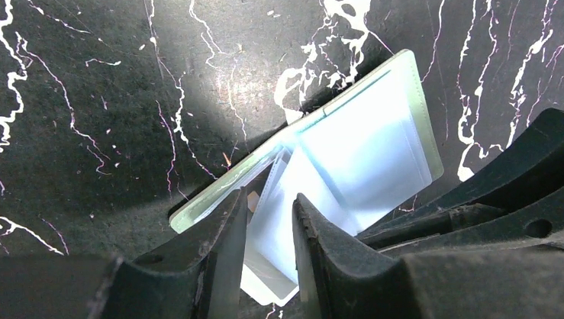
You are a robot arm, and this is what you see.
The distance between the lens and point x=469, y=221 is 16 centimetres.
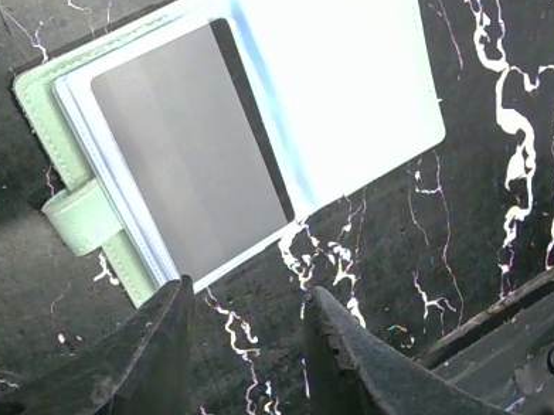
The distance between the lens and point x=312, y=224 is 28 centimetres.
